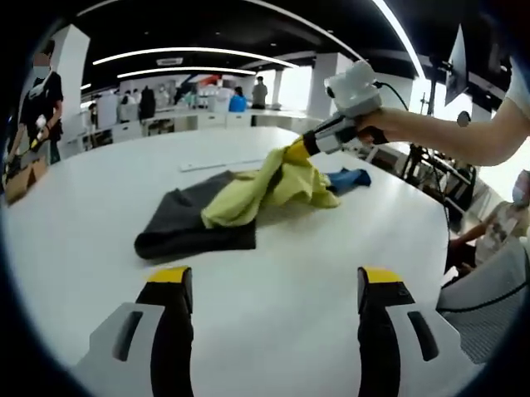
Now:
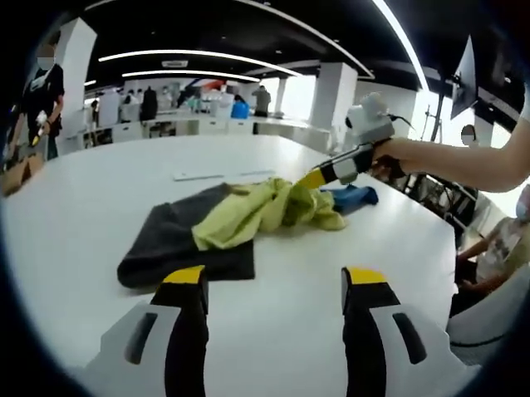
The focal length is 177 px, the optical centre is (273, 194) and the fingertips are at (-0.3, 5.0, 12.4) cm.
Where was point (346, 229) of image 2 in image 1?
[340, 207]
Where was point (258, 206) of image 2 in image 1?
[259, 188]
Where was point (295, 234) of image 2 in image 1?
[293, 212]
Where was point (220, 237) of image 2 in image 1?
[226, 217]
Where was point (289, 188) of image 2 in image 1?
[287, 170]
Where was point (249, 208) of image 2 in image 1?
[252, 191]
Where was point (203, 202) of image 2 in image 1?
[209, 188]
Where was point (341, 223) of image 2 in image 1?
[335, 201]
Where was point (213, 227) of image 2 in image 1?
[220, 209]
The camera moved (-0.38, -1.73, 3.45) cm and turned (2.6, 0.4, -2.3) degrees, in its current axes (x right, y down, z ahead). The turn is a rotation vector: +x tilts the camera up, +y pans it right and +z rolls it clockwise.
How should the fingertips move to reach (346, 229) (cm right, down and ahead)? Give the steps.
In image 1: (340, 207)
Lens distortion: too large to triangulate
Estimated depth: about 30.9 cm
Right of the camera: about 13.9 cm
Down from the camera: about 6.6 cm
Offset = (right, down, depth) - fingertips = (13.9, 6.6, 30.9) - (-0.3, 5.0, 12.4) = (14.2, 1.6, 18.5) cm
Would the fingertips close on that exact spot? no
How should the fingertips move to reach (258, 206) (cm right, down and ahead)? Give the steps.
In image 1: (259, 188)
Lens distortion: small
Without the rotation = (259, 188) rotated by (-2.6, -0.4, 2.3) degrees = (258, 195)
Shift in y = 195 - 206 = -11 px
Pixels from centre = 195 - 194 = 1 px
Depth = (focal length * move down - pixels from centre * move ahead) / shift = (177 * (-1.73) - 1 * 3.45) / (-11) = (-306.21 - 3.45) / (-11) = -309.66 / (-11) = 28.2 cm
Right of the camera = (x - centre x) * depth / focal length = (258 - 273) * 28.2 / 177 = -2.4 cm
Down from the camera = (y - centre y) * depth / focal length = (206 - 194) * 28.2 / 177 = 1.9 cm
Offset = (right, down, depth) - fingertips = (-2.4, 1.9, 28.2) - (-0.3, 5.0, 12.4) = (-2.1, -3.1, 15.8) cm
Would the fingertips close on that exact spot? no
